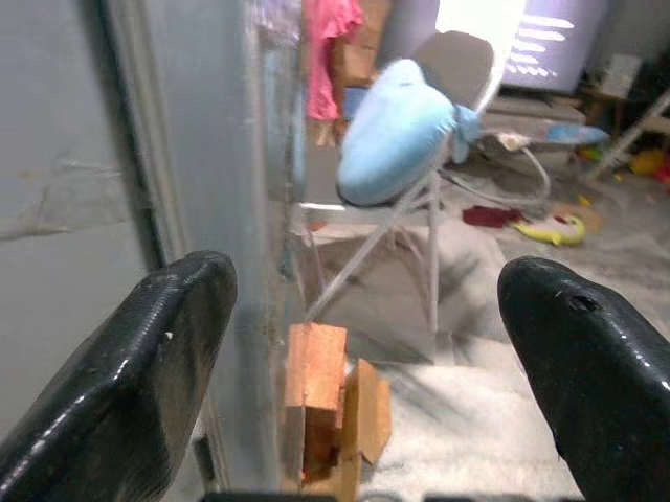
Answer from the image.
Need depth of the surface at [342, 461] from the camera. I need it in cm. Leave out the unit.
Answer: 83.1
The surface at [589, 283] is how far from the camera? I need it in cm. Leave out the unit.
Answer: 7.8
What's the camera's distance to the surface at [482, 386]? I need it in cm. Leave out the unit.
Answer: 104.4
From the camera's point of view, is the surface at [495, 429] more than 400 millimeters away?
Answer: Yep
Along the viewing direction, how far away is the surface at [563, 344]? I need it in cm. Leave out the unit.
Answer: 7.6
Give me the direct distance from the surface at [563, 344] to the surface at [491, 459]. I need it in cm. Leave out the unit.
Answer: 96.8
